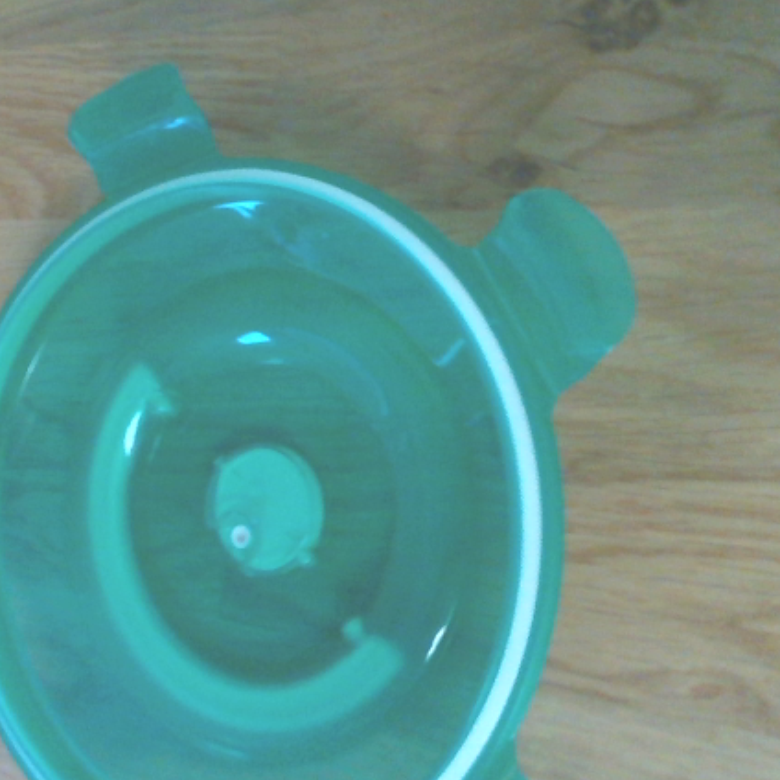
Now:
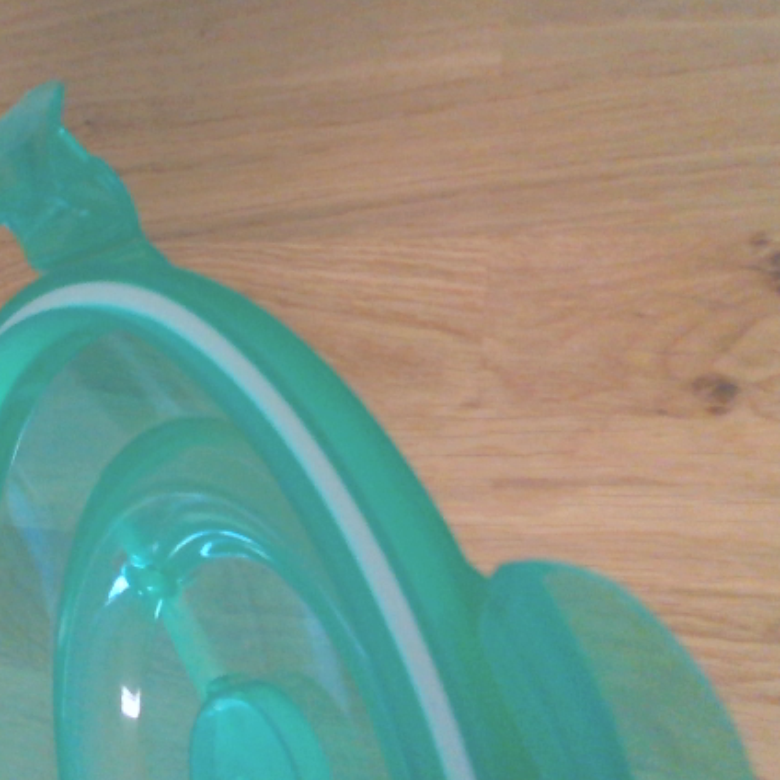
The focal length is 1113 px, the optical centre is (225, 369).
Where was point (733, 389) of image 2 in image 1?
[534, 169]
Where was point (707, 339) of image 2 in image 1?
[509, 114]
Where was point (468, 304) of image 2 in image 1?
[257, 96]
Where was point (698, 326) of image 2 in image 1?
[499, 99]
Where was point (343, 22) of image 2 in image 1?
out of view
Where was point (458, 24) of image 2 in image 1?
out of view
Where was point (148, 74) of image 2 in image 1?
out of view
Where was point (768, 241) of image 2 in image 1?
out of view
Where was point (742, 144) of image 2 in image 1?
out of view
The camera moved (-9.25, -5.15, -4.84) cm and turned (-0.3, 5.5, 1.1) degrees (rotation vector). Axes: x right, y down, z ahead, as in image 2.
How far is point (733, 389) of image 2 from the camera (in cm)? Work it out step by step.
Same point in image 1: (534, 169)
Lens distortion: small
Without the rotation = (534, 169) rotated by (0.3, -5.5, -1.1) degrees = (418, 163)
Disparity in x = 418 − 733 = -315 px
Pixels from centre = 418 − 225 = 193 px
Depth = (focal length × move right − pixels from centre × move ahead) ÷ disparity = (1113 × (-9.25) − 193 × (-4.84)) ÷ (-315) = (-10295.25 − (-934.12)) ÷ (-315) = -9361.13 ÷ (-315) = 29.7 cm
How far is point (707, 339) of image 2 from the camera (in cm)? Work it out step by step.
Same point in image 1: (509, 114)
Lens distortion: small
Without the rotation = (509, 114) rotated by (0.3, -5.5, -1.1) degrees = (393, 109)
Disparity in x = 393 − 707 = -314 px
Pixels from centre = 393 − 225 = 168 px
Depth = (focal length × move right − pixels from centre × move ahead) ÷ disparity = (1113 × (-9.25) − 168 × (-4.84)) ÷ (-314) = (-10295.25 − (-813.12)) ÷ (-314) = -9482.13 ÷ (-314) = 30.2 cm
